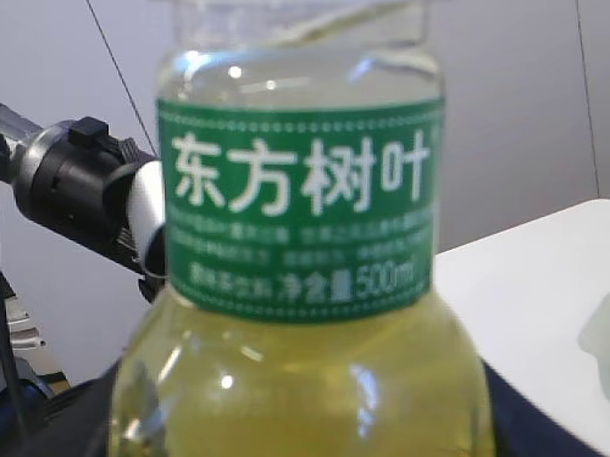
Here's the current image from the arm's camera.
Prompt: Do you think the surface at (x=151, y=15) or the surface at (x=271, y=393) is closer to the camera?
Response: The surface at (x=271, y=393).

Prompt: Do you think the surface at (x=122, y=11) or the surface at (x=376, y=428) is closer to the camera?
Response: The surface at (x=376, y=428).

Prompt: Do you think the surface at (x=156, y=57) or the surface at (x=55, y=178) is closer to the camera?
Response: The surface at (x=55, y=178).

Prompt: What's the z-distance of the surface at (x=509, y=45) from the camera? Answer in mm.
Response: Around 1139 mm.

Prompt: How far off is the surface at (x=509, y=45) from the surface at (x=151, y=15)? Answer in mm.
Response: Around 656 mm.

